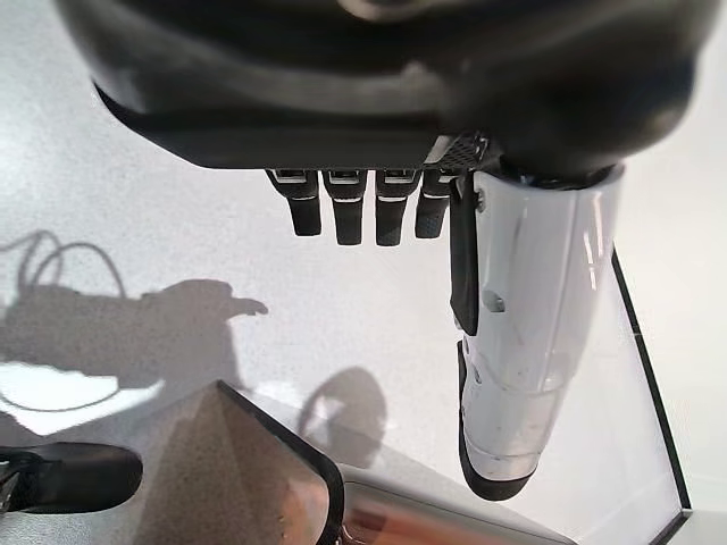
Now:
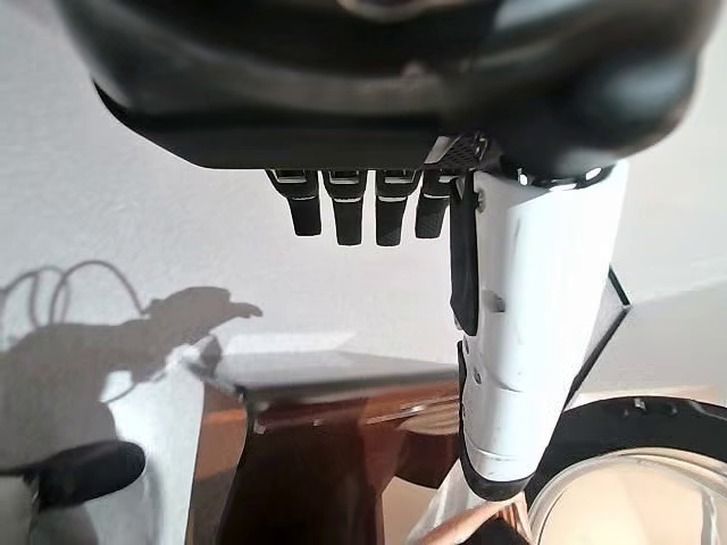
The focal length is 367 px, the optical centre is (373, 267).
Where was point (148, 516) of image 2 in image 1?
out of view
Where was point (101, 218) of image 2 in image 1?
[205, 218]
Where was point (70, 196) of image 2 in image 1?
[189, 189]
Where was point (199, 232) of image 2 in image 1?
[284, 264]
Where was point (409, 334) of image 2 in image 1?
[445, 454]
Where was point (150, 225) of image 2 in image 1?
[244, 241]
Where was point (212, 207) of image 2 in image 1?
[305, 245]
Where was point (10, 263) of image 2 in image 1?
[107, 228]
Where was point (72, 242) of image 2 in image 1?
[170, 230]
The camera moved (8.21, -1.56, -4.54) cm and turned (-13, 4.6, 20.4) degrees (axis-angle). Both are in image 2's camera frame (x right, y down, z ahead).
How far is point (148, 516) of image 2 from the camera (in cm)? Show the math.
Match in image 1: out of view, so can't triangulate
Estimated depth ~ 47.1 cm
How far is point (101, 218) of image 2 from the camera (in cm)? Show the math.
Match in image 1: (205, 218)
Lens distortion: small
Corrected for the turn = (205, 218) rotated by (13, -4.6, -20.4) degrees = (138, 201)
Parallax in x = 138 - 101 = 37 px
Pixels from centre = 138 - 373 = -235 px
Depth = (focal length * move right - pixels from centre * move ahead) / parallax = (367 * 8.21 - (-235) * (-4.54)) / 37 = (3013.07 - 1066.9) / 37 = 1946.17 / 37 = 52.6 cm
